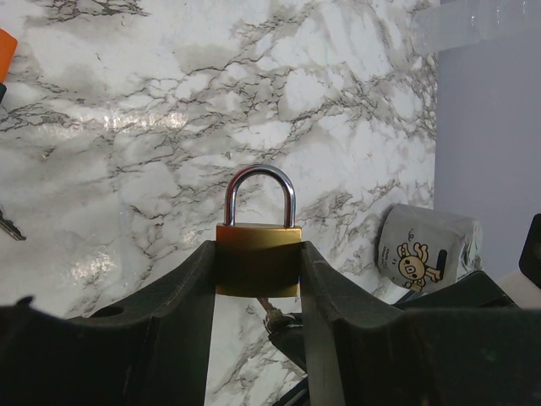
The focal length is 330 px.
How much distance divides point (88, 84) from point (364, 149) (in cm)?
34.0

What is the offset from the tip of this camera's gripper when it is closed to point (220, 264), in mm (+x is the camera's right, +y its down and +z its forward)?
(-16, 6, -8)

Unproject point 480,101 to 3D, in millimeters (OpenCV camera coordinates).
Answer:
(379, -193, 597)

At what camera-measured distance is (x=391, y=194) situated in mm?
518

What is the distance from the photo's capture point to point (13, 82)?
180 mm

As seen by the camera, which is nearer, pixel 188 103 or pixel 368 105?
pixel 188 103

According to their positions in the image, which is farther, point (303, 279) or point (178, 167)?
point (178, 167)

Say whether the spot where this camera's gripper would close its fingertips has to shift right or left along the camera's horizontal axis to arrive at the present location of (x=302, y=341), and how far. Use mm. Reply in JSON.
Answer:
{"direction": "right", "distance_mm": 21}

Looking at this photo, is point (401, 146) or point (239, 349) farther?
point (401, 146)

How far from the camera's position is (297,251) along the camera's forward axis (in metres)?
0.14

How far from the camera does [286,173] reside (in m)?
0.34

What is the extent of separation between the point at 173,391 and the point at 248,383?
0.950 feet

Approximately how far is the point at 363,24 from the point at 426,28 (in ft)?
0.49

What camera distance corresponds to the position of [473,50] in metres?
0.59

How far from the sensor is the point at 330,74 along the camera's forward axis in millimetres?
377

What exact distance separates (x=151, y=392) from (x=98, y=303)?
0.18 meters

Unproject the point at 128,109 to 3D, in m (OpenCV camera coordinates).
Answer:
(-0.099, -0.066, 0.224)

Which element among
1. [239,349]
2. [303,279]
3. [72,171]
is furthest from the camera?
[239,349]

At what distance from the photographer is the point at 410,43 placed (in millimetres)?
514

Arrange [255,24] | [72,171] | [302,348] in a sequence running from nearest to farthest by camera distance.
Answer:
[302,348] → [72,171] → [255,24]

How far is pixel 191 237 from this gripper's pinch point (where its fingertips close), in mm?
135

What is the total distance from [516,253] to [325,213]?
17.22 inches

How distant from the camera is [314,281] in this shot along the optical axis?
0.319ft

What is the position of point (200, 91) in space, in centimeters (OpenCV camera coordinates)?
(-5.7, -9.1, 26.2)

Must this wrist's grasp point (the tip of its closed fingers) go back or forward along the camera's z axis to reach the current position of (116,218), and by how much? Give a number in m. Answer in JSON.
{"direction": "forward", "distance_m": 0.077}

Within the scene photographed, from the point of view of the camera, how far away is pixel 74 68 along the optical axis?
19.9 centimetres

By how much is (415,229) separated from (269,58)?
0.30 metres
